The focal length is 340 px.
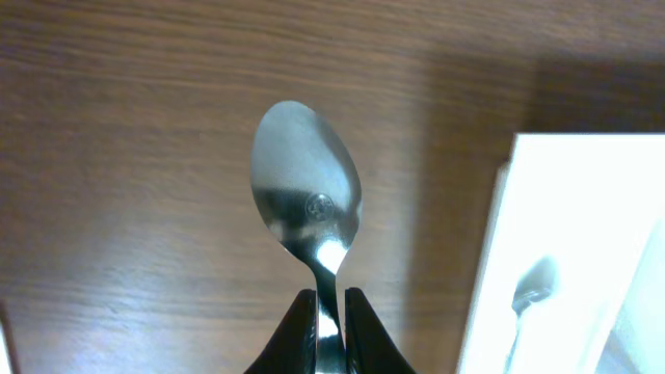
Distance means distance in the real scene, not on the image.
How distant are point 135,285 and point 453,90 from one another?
24.2 cm

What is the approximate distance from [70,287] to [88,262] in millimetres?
24

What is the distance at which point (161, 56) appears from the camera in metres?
0.179

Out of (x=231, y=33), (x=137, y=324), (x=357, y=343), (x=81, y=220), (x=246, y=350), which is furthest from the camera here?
(x=246, y=350)

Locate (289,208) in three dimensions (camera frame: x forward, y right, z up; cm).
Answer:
(8.9, -1.2, -0.5)

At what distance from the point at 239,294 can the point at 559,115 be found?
247 millimetres

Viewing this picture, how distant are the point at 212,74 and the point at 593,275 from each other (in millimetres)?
317

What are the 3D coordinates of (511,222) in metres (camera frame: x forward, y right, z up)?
(0.241, 0.128, -0.025)

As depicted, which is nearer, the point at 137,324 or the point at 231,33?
the point at 231,33

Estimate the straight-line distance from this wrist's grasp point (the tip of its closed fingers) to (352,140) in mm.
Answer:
129

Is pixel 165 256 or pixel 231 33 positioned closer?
pixel 231 33

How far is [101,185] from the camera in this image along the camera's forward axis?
200mm

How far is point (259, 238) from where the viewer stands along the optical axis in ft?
0.738

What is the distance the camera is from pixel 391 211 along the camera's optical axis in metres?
0.228

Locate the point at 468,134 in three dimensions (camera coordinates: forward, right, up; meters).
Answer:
(0.214, 0.085, 0.034)

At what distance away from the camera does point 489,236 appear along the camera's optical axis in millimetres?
244

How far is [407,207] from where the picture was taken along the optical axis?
228mm

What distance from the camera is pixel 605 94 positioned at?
215 millimetres

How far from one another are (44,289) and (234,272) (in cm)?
12.3

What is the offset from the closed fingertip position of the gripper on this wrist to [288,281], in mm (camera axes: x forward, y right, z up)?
(144, -31, -33)

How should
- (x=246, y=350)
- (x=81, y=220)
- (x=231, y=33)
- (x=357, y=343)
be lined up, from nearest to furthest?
1. (x=357, y=343)
2. (x=231, y=33)
3. (x=81, y=220)
4. (x=246, y=350)

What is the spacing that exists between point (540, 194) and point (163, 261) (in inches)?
10.28

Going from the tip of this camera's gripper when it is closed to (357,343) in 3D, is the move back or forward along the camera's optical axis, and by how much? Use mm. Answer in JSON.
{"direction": "back", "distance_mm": 32}

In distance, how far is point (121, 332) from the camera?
0.239 meters

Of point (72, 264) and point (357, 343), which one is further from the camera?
point (72, 264)

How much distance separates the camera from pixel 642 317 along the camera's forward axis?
0.878 feet

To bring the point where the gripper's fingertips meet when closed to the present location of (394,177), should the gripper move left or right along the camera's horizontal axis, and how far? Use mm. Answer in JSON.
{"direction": "right", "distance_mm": 40}
